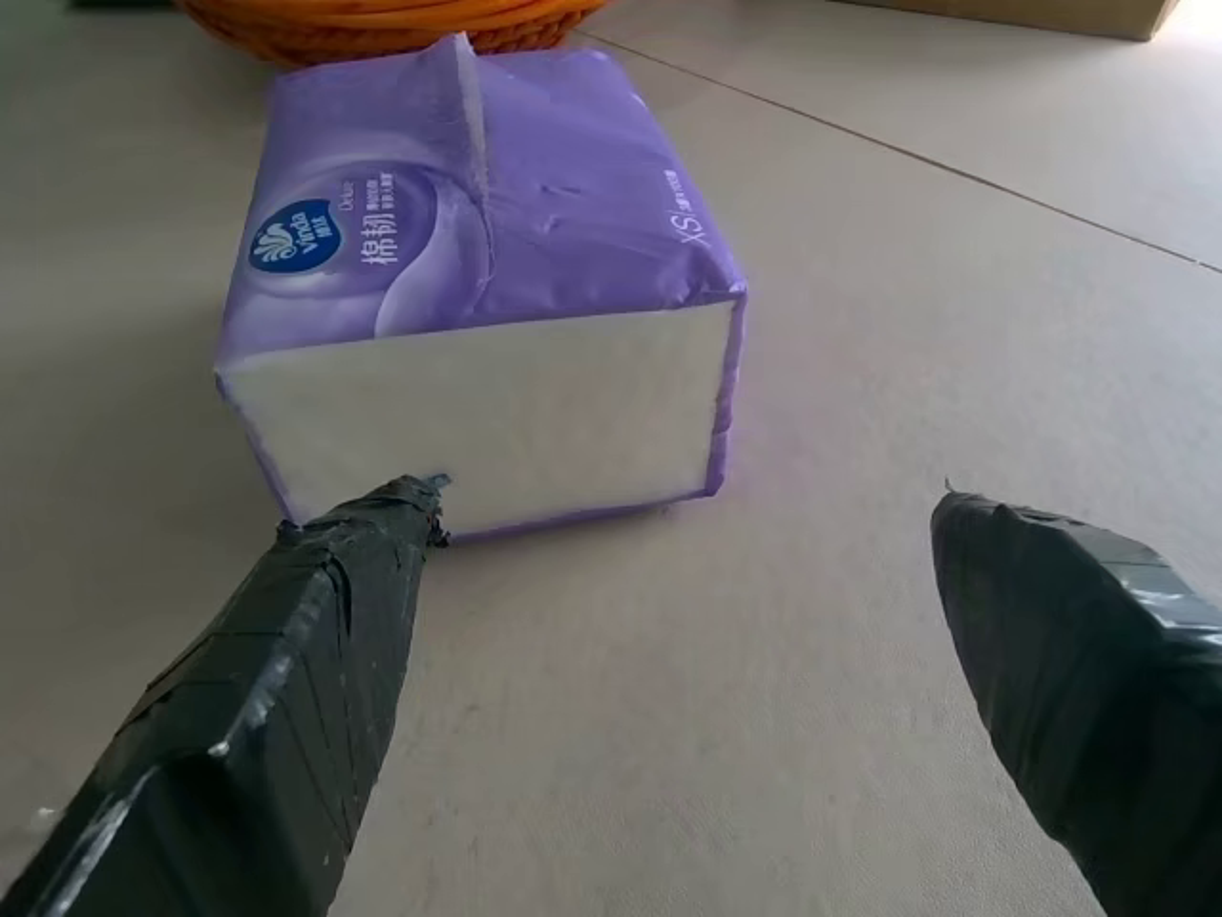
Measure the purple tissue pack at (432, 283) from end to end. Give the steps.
True size ≈ 9.5 cm
Edges: (235, 267), (743, 310)
Size in the image = sqrt((743 - 235)^2 + (310 - 267)^2) = 510 px
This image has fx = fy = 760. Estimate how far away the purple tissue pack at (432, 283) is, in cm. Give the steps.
Depth = focal length * true size / size in the image = 760 * 9.5 / 510 = 14.2 cm
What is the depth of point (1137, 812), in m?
0.063
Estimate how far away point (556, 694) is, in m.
0.144
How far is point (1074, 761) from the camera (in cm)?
7.0
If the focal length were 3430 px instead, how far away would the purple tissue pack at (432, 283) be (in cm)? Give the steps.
Depth = focal length * true size / size in the image = 3430 * 9.5 / 510 = 63.9 cm
